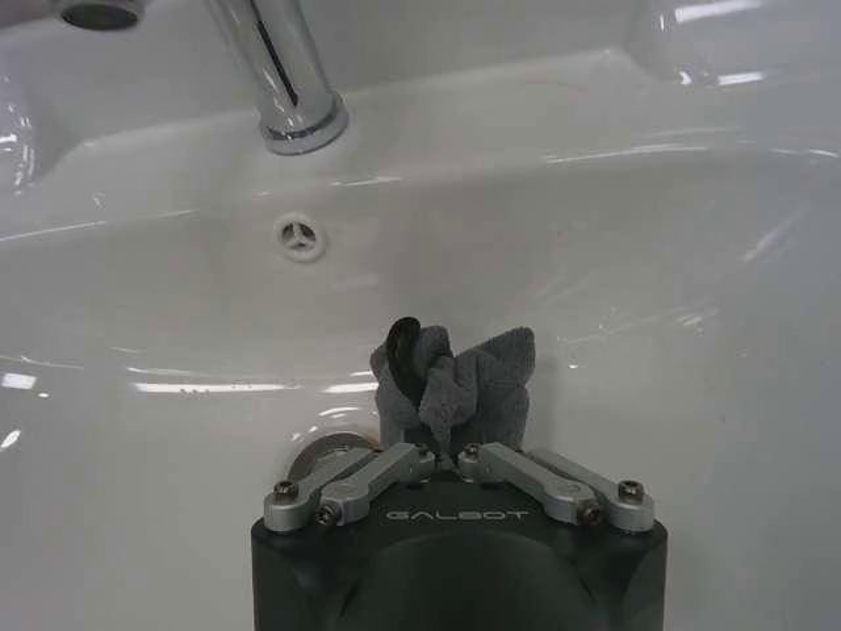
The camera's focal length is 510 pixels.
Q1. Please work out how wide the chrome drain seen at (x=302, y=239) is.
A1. Just about 2.7 cm.

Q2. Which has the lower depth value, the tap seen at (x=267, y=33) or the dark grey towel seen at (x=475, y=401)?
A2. The closer one is the dark grey towel.

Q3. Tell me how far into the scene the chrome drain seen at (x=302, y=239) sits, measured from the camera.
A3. Estimated at 26.7 cm.

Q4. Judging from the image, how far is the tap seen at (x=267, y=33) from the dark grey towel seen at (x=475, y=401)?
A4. ~19.0 cm

